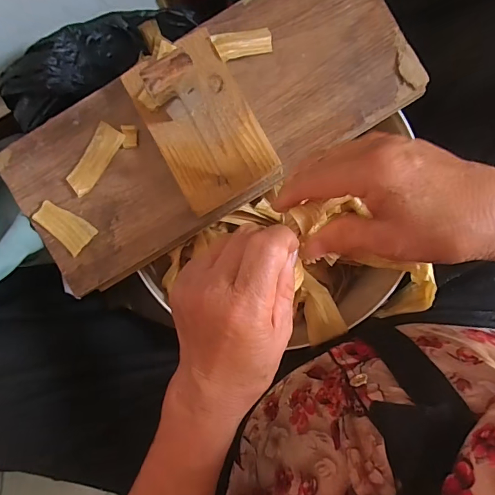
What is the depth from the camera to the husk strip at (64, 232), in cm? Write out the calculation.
Edges: (42, 203), (87, 244)
Real span parallel to the image plane: about 5.7 cm
Span in the image = sqrt((87 - 42)^2 + (244 - 203)^2) = 61 px
Focal length: about 390 px
Distance = focal length * real span / span in the image = 390 * 5.7 / 61 = 36.4 cm
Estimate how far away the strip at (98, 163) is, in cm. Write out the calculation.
Edges: (114, 128), (75, 193)
Real span parallel to the image plane: about 7.1 cm
Span in the image = sqrt((114 - 75)^2 + (193 - 128)^2) = 76 px
Distance = focal length * real span / span in the image = 390 * 7.1 / 76 = 36.4 cm
